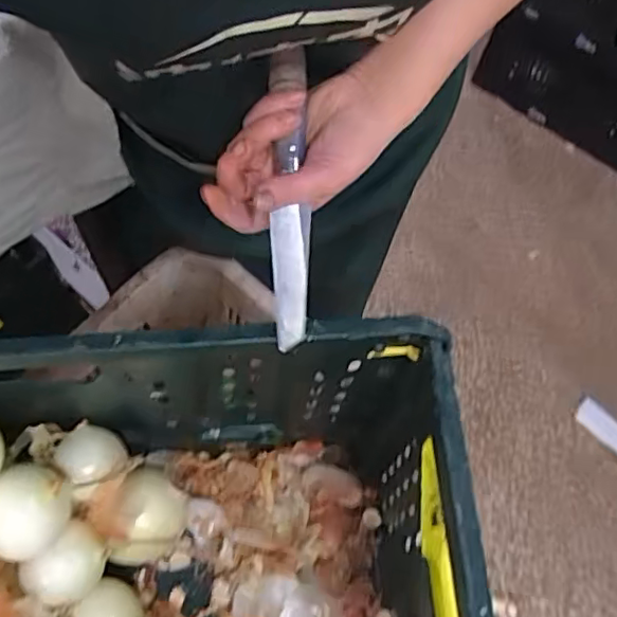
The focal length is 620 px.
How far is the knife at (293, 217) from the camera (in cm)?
40.0
